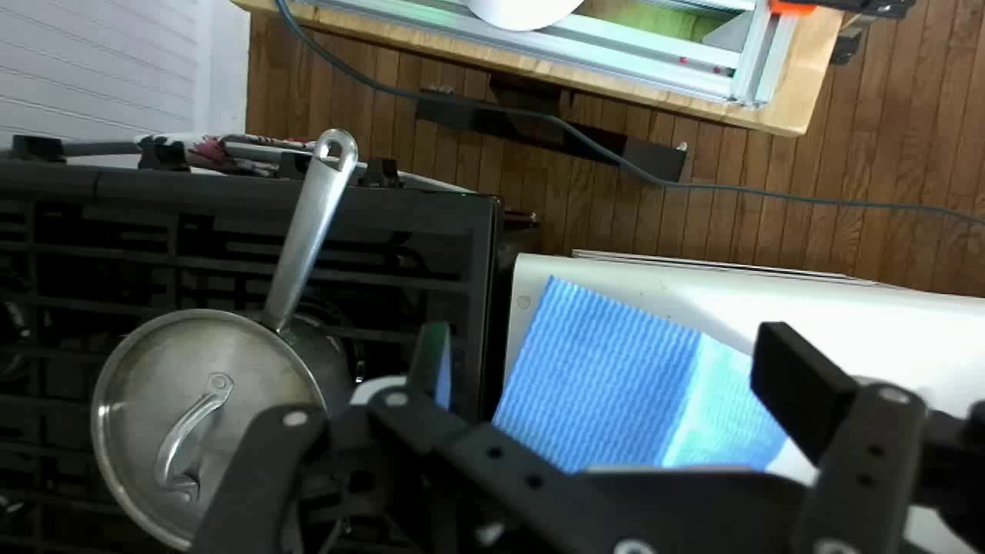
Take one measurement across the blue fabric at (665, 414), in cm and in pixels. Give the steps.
Actual size ≈ 24.2 cm
Edges: (517, 357), (775, 456)
Size in pixels = √((775 − 517)² + (456 − 357)²) = 276 px
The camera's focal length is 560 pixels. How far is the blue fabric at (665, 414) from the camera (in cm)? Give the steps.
Distance = focal length × actual size ÷ size in pixels = 560 × 24.2 ÷ 276 = 49.1 cm
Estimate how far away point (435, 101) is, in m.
1.29
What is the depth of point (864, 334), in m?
0.48
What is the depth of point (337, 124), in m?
1.42
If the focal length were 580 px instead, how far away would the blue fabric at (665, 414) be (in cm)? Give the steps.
Distance = focal length × actual size ÷ size in pixels = 580 × 24.2 ÷ 276 = 50.9 cm
